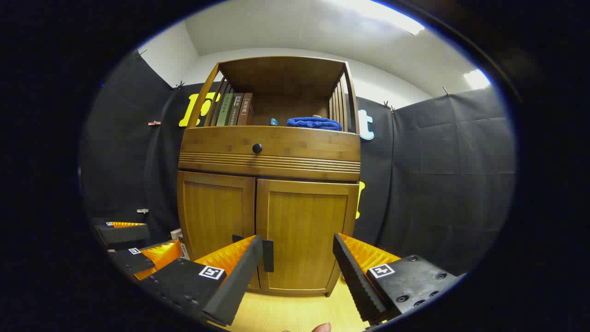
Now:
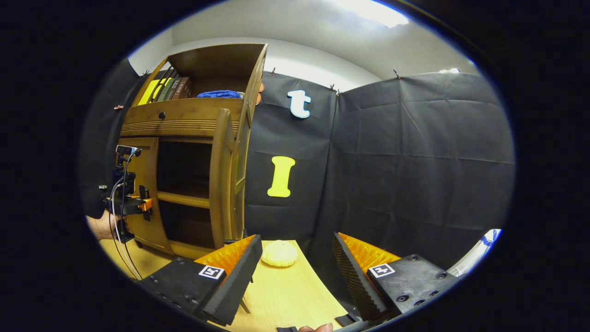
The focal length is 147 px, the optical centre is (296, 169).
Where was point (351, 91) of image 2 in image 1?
[405, 109]
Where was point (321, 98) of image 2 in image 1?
[379, 116]
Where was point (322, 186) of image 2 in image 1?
[386, 205]
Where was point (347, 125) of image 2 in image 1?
[408, 145]
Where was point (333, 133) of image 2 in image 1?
[394, 153]
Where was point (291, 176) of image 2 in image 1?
[361, 199]
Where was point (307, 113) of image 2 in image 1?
[371, 135]
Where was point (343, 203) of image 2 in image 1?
[407, 220]
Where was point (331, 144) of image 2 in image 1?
[394, 164]
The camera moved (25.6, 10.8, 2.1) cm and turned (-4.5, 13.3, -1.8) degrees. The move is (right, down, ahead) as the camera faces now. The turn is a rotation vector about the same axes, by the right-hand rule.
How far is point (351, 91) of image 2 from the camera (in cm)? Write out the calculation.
Same point in image 1: (405, 109)
Lens distortion: too large to triangulate
Estimated depth ~ 103.1 cm
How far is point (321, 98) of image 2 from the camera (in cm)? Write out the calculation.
Same point in image 1: (379, 116)
Lens distortion: too large to triangulate
Estimated depth ~ 111.1 cm
